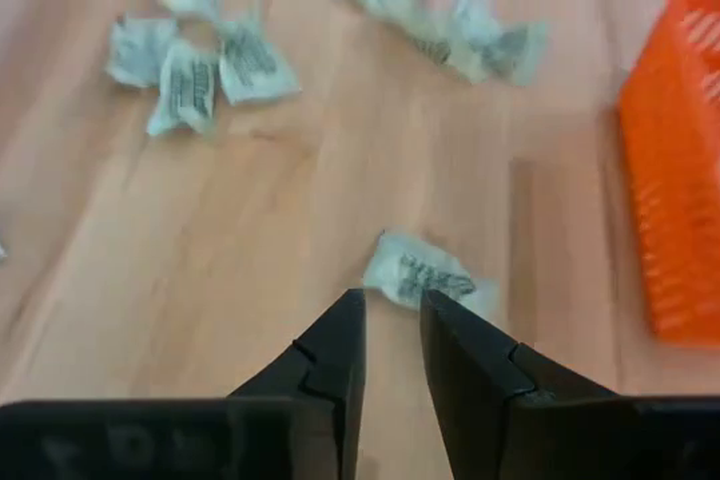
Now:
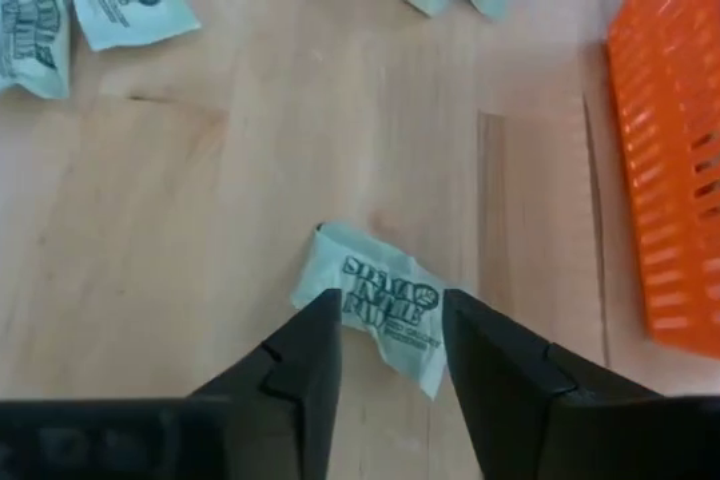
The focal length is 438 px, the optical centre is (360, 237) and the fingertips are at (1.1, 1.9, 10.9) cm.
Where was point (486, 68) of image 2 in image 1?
[519, 126]
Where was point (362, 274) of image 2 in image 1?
[416, 266]
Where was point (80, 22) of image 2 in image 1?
[223, 82]
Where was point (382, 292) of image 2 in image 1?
[430, 280]
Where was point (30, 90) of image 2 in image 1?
[191, 126]
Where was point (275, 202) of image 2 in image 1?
[351, 213]
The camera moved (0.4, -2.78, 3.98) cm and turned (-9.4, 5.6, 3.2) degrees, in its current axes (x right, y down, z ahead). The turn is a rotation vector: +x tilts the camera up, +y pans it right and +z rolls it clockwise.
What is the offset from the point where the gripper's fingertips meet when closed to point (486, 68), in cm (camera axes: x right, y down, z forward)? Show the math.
Match in image 1: (519, 126)
Lens distortion: small
With the camera's turn undone = (519, 126) rotated by (9.4, -5.6, -3.2) degrees = (471, 42)
Parallax in y = 42 - 68 = -26 px
Pixels from centre = 42 - 237 = -195 px
Depth = (focal length × move down - pixels from centre × move ahead) / parallax = (438 × (-2.78) - (-195) × 3.98) / (-26) = (-1217.64 - (-776.1)) / (-26) = -441.54 / (-26) = 17.0 cm
Right of the camera = (x - centre x) × depth / focal length = (486 - 360) × 17.0 / 438 = 4.9 cm
Down from the camera = (y - centre y) × depth / focal length = (68 - 237) × 17.0 / 438 = -6.6 cm
From the fingertips = (right, down, depth) - fingertips = (4.9, -6.6, 17.0) - (1.1, 1.9, 10.9) = (3.8, -8.5, 6.1) cm
Is that point where the fingertips would close? no
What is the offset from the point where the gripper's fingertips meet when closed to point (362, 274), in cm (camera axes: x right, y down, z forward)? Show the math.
Match in image 1: (416, 266)
Lens distortion: small
With the camera's turn undone = (416, 266) rotated by (9.4, -5.6, -3.2) degrees = (372, 192)
Parallax in y = 192 - 274 = -82 px
Pixels from centre = 192 - 237 = -45 px
Depth = (focal length × move down - pixels from centre × move ahead) / parallax = (438 × (-2.78) - (-45) × 3.98) / (-82) = (-1217.64 - (-179.1)) / (-82) = -1038.54 / (-82) = 12.7 cm
Right of the camera = (x - centre x) × depth / focal length = (362 - 360) × 12.7 / 438 = 0.1 cm
Down from the camera = (y - centre y) × depth / focal length = (274 - 237) × 12.7 / 438 = 1.1 cm
From the fingertips = (right, down, depth) - fingertips = (0.1, 1.1, 12.7) - (1.1, 1.9, 10.9) = (-1.0, -0.8, 1.8) cm
Is that point where the fingertips would close? no
